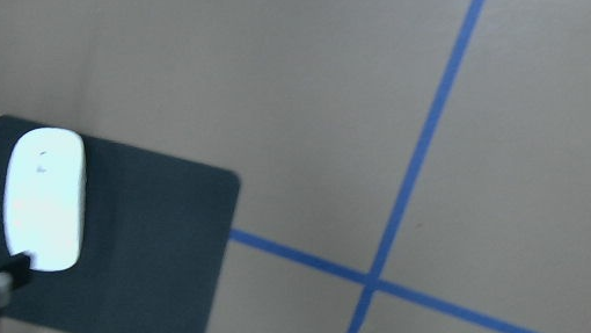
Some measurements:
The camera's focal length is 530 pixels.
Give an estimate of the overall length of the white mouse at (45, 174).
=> about 10.9 cm
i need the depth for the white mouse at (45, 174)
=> about 39.6 cm
